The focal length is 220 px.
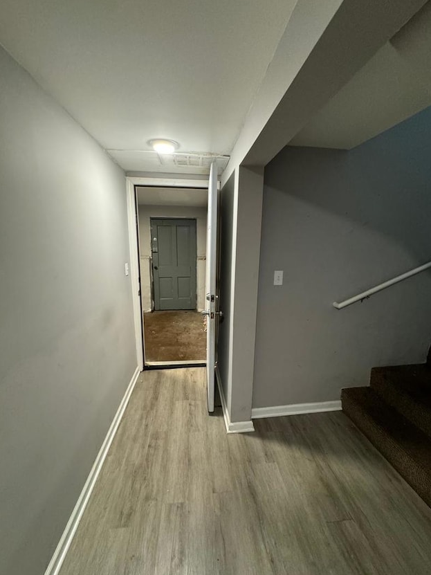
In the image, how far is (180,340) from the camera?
129 inches

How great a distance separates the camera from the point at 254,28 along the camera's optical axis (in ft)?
2.21

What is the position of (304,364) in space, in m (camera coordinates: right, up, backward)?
(0.71, -0.62, -1.75)

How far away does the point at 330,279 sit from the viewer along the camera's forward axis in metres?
1.64

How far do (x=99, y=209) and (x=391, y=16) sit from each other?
153cm

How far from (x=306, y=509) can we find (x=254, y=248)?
1.49m

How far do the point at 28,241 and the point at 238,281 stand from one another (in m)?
1.07

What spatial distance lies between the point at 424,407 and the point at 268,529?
4.18ft

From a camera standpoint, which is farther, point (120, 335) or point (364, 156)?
point (120, 335)

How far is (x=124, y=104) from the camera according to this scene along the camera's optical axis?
107cm

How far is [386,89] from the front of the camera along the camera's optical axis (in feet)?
2.98

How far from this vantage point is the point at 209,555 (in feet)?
3.25

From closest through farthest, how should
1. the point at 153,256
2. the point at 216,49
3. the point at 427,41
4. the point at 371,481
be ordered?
the point at 427,41
the point at 216,49
the point at 371,481
the point at 153,256

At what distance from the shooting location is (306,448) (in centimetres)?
152

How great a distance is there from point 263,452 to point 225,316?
100 centimetres

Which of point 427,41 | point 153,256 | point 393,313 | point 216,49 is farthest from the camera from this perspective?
point 153,256

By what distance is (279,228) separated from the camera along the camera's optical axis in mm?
1509

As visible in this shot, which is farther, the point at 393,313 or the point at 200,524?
the point at 393,313

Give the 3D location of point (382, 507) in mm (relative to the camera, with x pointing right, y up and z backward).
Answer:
(904, -1194, -1175)

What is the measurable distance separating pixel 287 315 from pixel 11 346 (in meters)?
1.52

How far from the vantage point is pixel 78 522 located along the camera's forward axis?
3.61 feet

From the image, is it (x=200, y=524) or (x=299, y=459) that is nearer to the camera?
(x=200, y=524)

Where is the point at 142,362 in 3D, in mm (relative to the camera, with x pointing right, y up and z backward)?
(-815, -838, -2461)
